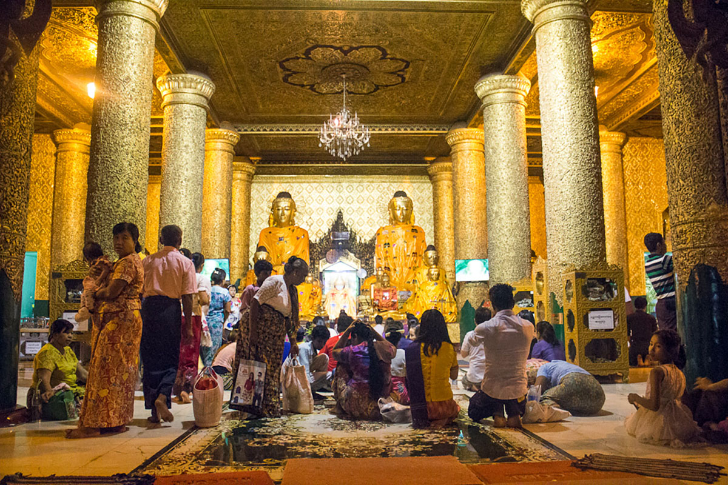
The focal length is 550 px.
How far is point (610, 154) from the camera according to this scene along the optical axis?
13227 mm

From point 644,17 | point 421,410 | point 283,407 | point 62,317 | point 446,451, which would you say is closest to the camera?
point 446,451

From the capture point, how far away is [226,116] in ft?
41.0

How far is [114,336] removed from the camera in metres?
3.80

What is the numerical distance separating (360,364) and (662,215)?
12397 mm

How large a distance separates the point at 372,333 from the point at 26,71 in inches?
146

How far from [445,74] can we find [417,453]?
8.37 m

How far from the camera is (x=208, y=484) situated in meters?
2.67

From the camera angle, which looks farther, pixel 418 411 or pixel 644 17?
pixel 644 17

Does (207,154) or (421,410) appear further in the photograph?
(207,154)

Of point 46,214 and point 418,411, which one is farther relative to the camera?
point 46,214

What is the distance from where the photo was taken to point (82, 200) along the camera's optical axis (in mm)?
12852

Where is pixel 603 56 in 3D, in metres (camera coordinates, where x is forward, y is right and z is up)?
(9.59, 4.20, 3.26)

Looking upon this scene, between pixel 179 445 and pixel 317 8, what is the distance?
21.3 ft

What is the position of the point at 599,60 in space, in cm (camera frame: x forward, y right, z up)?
(973, 419, 325)

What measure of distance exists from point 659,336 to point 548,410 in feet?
3.44

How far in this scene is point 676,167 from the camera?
13.6ft

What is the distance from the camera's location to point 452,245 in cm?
1465

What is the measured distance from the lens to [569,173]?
637cm

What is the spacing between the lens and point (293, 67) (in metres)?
10.1

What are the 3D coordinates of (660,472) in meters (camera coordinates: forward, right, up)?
(2.82, 1.53, -1.19)

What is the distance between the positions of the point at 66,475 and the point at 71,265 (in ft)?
12.2

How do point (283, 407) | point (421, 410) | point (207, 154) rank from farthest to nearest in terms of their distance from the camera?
point (207, 154) → point (283, 407) → point (421, 410)
